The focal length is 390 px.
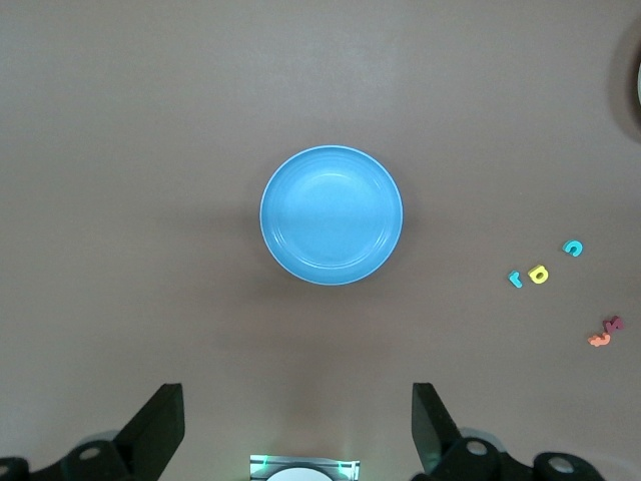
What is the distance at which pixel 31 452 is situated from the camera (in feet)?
2.220

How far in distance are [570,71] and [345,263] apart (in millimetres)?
396

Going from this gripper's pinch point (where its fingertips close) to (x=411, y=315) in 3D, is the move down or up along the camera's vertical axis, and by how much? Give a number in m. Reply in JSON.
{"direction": "down", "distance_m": 0.047}

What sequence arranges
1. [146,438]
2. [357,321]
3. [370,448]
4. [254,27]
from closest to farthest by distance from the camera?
[146,438] → [254,27] → [357,321] → [370,448]

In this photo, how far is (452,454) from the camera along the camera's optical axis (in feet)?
0.339

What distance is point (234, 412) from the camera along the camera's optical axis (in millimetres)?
654

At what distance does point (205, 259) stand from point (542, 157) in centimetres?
50.5

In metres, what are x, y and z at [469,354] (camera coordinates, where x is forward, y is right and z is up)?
(0.625, 0.235, -0.177)

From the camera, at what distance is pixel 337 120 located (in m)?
0.527

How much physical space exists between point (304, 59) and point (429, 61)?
16.3 centimetres

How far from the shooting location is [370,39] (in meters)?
0.499

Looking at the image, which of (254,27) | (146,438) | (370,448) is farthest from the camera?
(370,448)

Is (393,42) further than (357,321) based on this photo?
No

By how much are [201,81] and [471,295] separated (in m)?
0.495

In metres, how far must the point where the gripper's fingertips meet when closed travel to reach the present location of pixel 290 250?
0.407

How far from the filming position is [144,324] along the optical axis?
1.997 ft

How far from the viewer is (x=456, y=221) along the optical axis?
1.856ft

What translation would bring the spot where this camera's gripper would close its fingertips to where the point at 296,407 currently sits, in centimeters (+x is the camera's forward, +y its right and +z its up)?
(48.7, -3.5, -21.1)

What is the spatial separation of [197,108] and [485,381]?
610 millimetres

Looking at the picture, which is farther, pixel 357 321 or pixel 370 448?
pixel 370 448

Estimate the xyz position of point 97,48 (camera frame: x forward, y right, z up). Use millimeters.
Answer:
(500, -294, 255)

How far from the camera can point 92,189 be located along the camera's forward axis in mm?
551

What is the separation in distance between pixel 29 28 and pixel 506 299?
29.89 inches

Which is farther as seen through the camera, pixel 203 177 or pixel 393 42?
pixel 203 177

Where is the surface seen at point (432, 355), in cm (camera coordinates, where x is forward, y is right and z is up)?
(62.5, 17.5, -17.8)

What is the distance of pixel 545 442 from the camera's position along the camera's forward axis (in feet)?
2.211

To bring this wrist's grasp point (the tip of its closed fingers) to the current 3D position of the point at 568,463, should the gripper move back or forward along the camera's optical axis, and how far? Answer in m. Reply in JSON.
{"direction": "back", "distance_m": 0.071}
